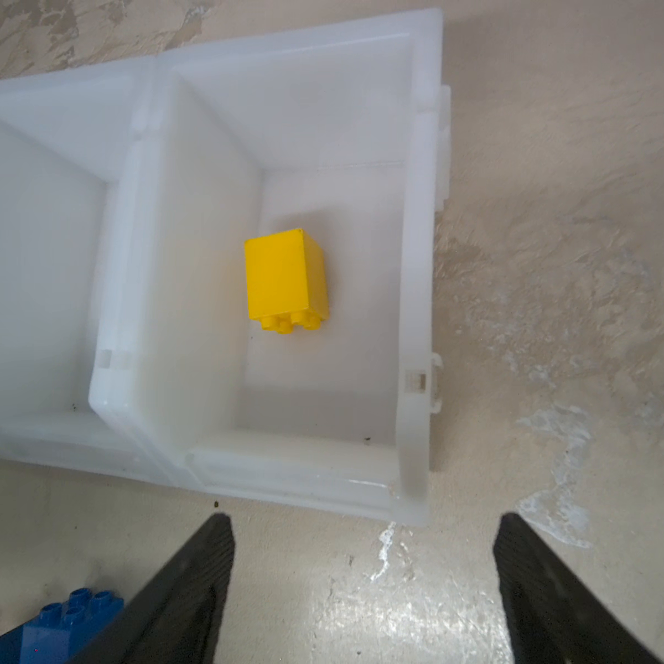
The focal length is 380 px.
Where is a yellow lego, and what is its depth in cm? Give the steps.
Position in the image: (284, 257)
Opposite edges: (281, 232), (290, 331)
Apparent span = √((290 - 281)² + (331 - 232)²) = 99 px
Real span ≈ 4.9 cm
Distance = focal length · real span / apparent span = 380 · 4.9 / 99 = 18.8 cm
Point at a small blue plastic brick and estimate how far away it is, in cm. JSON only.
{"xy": [69, 623], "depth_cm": 19.7}
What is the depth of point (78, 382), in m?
0.243
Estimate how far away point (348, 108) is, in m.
0.170
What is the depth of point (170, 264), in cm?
15.9
